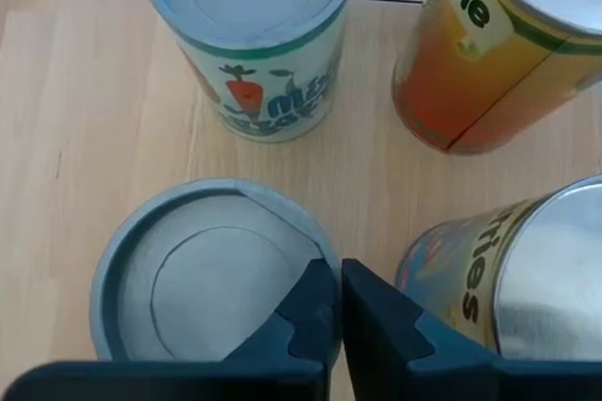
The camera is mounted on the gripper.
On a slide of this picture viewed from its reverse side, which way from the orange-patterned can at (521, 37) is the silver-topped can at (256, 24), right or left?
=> right
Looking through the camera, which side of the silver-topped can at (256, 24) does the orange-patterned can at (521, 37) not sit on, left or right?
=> left
